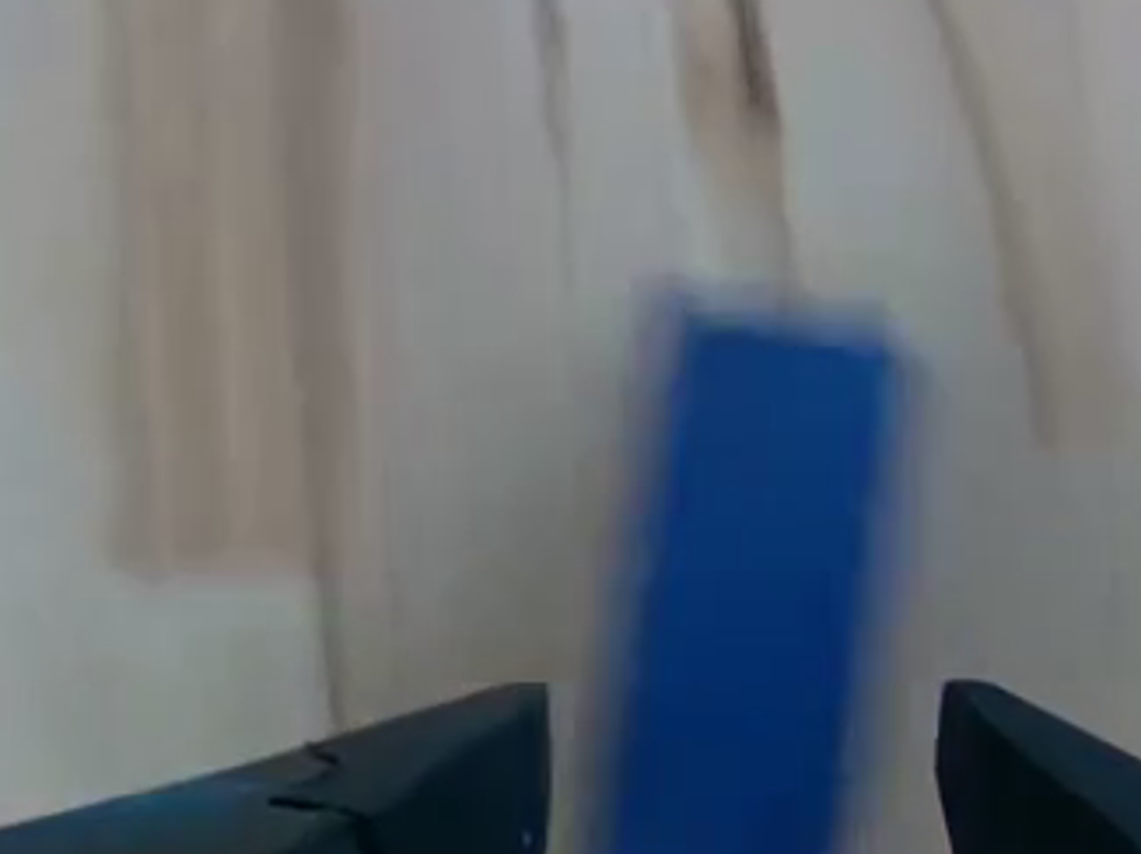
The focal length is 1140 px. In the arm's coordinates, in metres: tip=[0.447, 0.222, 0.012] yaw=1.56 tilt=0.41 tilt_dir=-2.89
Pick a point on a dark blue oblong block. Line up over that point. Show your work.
Dark blue oblong block: at (733, 722)
Where the gripper would land: (748, 727)
Error right in the image ≈ -0.001 m
Error up in the image ≈ 0.000 m
Image right, in the arm's axes = (cos(yaw), sin(yaw)) = (cos(1.56), sin(1.56)) = (0.011, 1.000)
Image up, in the arm's axes = (-sin(yaw), cos(yaw)) = (-1.000, 0.011)
Move = error right × image right + error up × image up = -0.001 × (0.011, 1.000) + 0.000 × (-1.000, 0.011) = (0.000, -0.001) m
Goal = tip + move = (0.447, 0.222) + (0.000, -0.001) = (0.447, 0.221) m
Distance to move = √(0.000² + (-0.001)²) = 0.001 m
Lined up before the move (within 0.02 m)? 0.001 < 0.02, so yes
